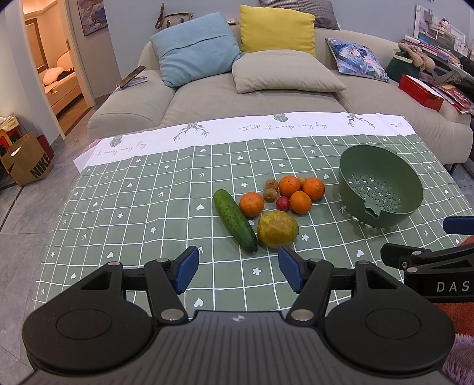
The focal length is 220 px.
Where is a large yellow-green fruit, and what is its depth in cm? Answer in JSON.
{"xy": [277, 229], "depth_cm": 32.9}
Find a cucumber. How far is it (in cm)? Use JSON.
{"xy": [236, 222], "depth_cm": 36.8}
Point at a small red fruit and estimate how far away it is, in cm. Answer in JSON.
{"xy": [283, 201], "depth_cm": 40.9}
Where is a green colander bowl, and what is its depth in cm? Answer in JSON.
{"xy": [381, 189], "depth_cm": 43.6}
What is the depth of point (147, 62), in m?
1.039
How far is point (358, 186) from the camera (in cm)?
44.7
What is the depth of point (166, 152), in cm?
58.4
